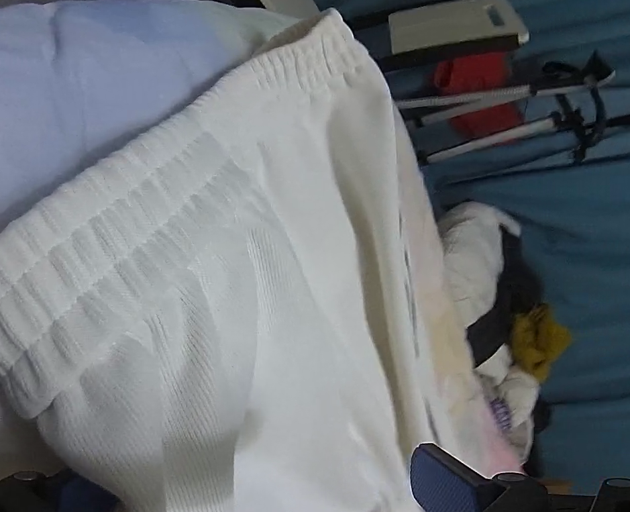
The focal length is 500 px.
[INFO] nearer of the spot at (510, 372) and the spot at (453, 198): spot at (510, 372)
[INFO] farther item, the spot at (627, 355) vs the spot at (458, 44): spot at (627, 355)
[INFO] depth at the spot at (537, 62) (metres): 1.49
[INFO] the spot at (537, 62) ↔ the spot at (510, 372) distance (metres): 1.02
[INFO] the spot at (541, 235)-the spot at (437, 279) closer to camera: spot at (437, 279)
